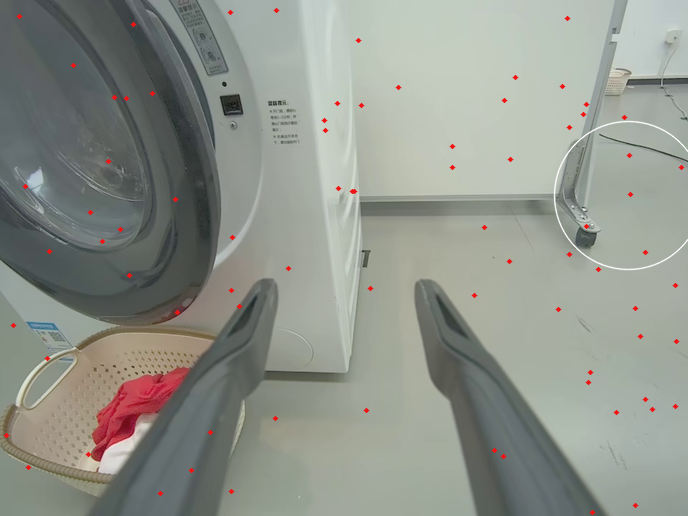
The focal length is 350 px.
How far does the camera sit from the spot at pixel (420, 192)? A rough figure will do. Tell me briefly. Estimated at 1083 mm.
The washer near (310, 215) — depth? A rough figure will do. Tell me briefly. Its depth is about 437 mm.
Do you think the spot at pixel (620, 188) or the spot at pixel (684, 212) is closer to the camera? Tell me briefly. That would be the spot at pixel (684, 212).
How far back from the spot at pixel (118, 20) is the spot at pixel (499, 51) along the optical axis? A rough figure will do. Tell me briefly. 623 mm behind.
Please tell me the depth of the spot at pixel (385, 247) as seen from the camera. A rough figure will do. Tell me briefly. About 1010 mm from the camera.
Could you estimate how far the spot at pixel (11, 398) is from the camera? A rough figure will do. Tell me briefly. I'd estimate 627 mm.
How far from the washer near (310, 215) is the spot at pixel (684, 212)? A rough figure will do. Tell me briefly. About 1181 mm.
